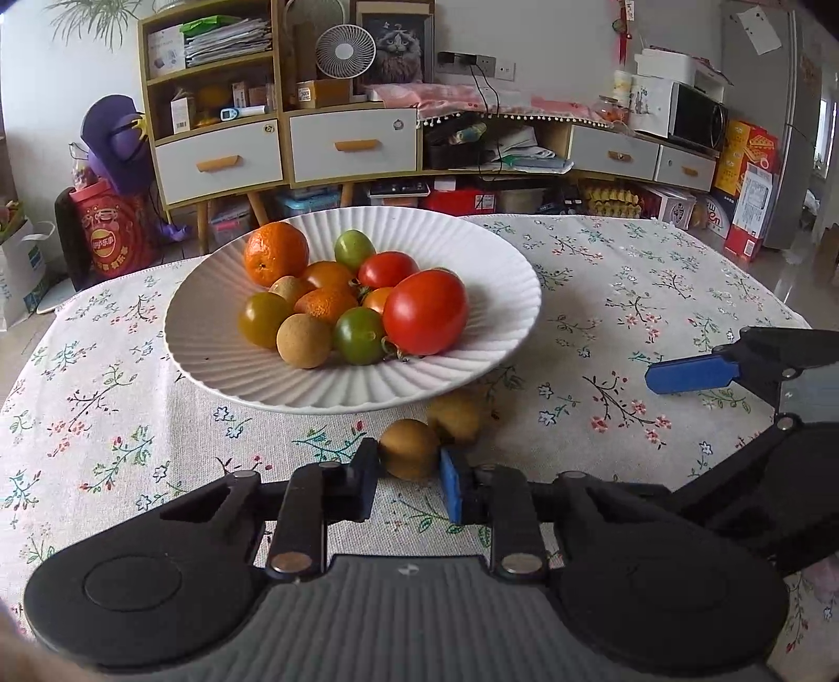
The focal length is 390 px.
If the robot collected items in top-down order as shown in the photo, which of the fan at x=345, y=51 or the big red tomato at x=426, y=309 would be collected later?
The big red tomato.
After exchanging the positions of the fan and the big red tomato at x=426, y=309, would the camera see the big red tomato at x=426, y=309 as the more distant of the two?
Yes.
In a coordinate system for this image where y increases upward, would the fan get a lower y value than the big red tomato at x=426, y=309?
No.
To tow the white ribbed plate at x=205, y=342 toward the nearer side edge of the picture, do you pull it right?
No.
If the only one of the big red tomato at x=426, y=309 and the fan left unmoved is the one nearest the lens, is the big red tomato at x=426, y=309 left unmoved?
Yes.
